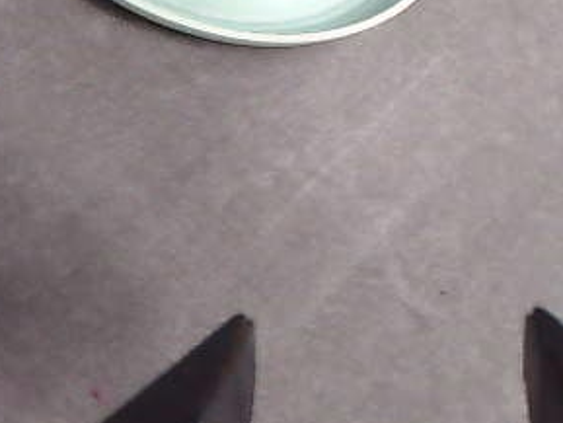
From the camera's viewpoint, the closer of the surface at (108,308) and the surface at (164,410) is the surface at (164,410).
For the surface at (392,65) versus the surface at (273,314), closer to the camera is the surface at (273,314).
The distance between the lens and the surface at (526,266) is 35.5 cm.
The straight-line distance between the surface at (526,266) and the surface at (392,65) is 10.1 cm.
The distance between the lens and the surface at (293,269) is 32.4 cm.
Measured in 3D, the distance from the surface at (328,386) to the surface at (164,410) is 22.0 cm.
The camera's distance to the surface at (328,386) comes out to 31.3 cm.
